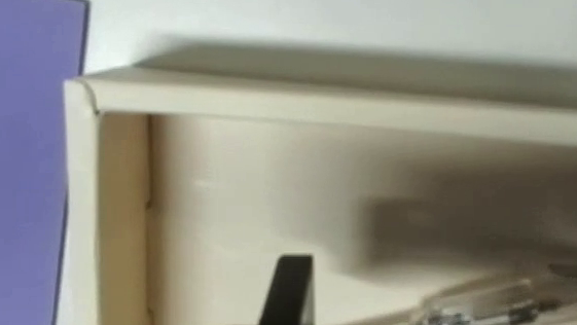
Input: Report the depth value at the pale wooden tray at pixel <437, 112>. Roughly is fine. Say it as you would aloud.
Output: Six inches
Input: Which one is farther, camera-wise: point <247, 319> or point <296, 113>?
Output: Point <247, 319>
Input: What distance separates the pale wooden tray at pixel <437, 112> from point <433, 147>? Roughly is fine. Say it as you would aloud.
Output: One inch
